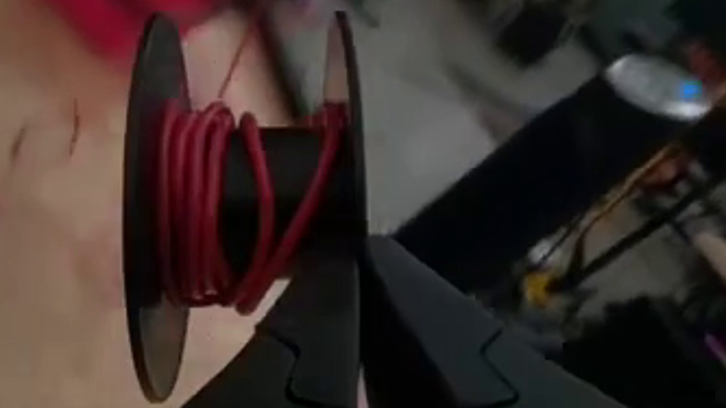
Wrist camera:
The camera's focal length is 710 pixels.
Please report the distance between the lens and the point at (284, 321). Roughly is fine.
76 mm
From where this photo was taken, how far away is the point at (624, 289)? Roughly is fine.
2840 mm
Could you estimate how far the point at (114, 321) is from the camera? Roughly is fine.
326 mm
